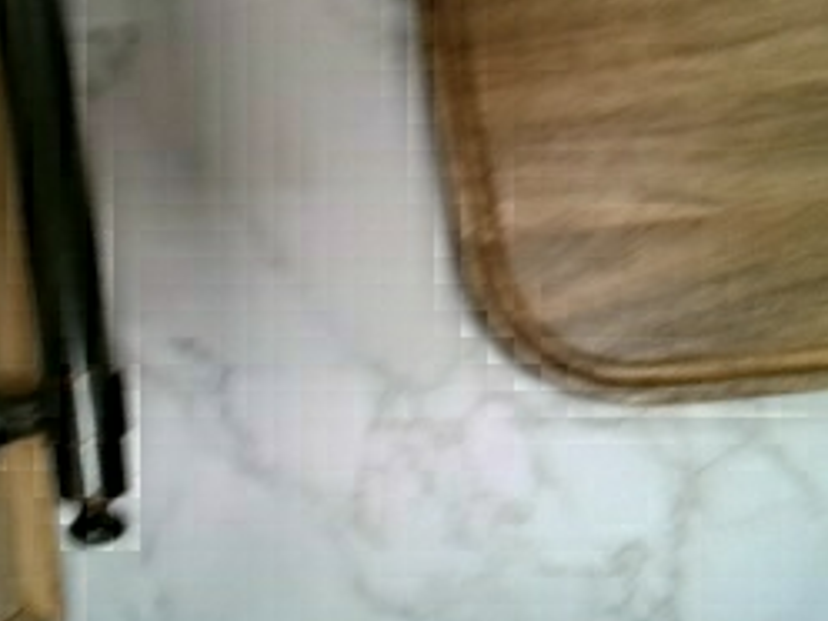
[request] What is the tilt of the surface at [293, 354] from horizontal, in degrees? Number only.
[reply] 0
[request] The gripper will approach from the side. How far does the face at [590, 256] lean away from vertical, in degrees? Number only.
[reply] 89
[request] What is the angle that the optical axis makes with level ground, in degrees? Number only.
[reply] 89
